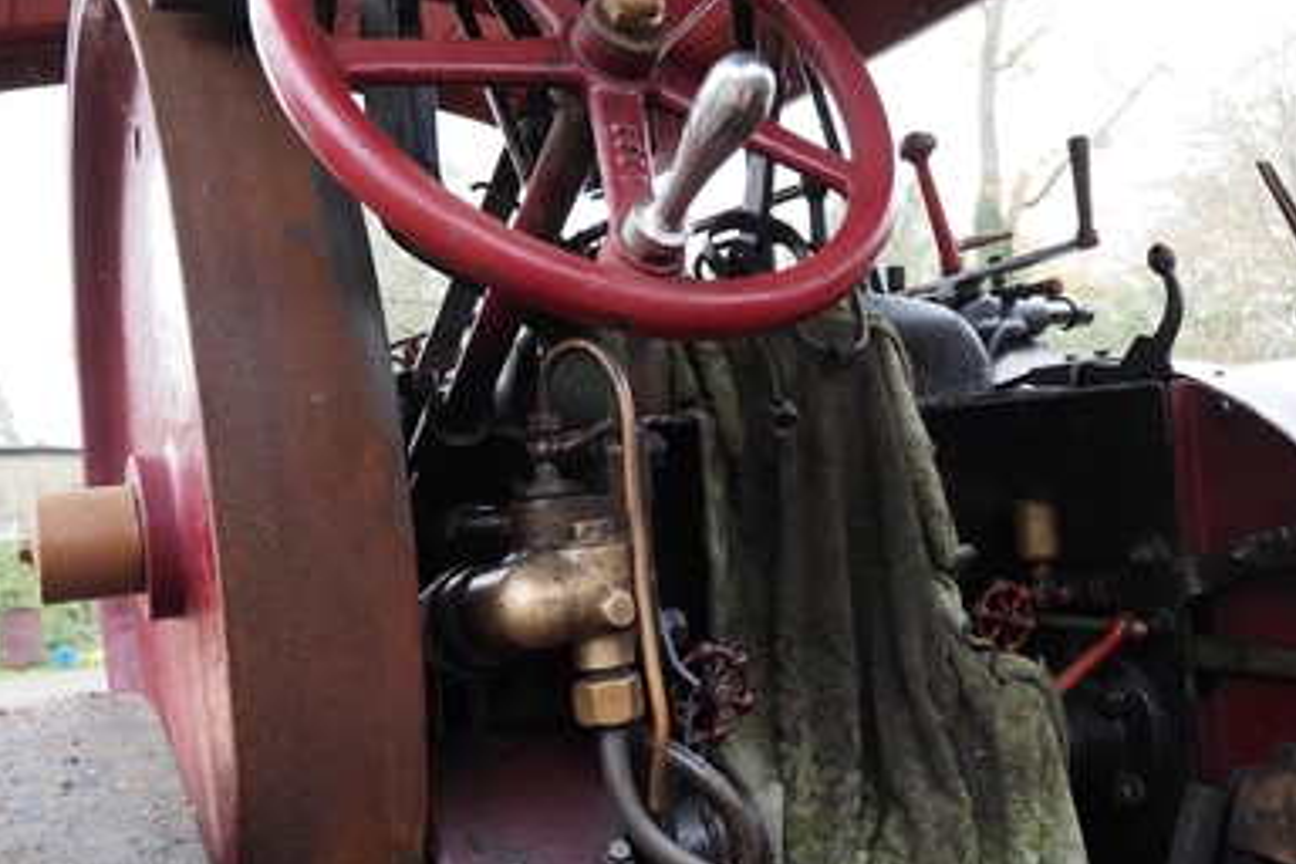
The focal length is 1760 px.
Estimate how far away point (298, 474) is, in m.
1.121
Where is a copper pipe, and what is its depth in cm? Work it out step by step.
Position in the image: (636, 548)
Opposite edges: (585, 339), (663, 815)
Size in the image = sqrt((663 - 585)^2 + (815 - 339)^2) = 482 px
Real size ≈ 32.8 cm
Depth = focal length * real size / size in the image = 1760 * 32.8 / 482 = 119.8 cm
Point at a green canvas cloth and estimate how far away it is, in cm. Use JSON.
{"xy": [889, 703], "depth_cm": 168.8}
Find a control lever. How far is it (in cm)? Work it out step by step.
Position in the image: (700, 156)
Opposite edges: (639, 258), (757, 59)
Size in the image = sqrt((757 - 639)^2 + (258 - 59)^2) = 231 px
Real size ≈ 13.1 cm
Depth = focal length * real size / size in the image = 1760 * 13.1 / 231 = 99.8 cm
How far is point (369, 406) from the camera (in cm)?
115.4
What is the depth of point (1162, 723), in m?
1.805
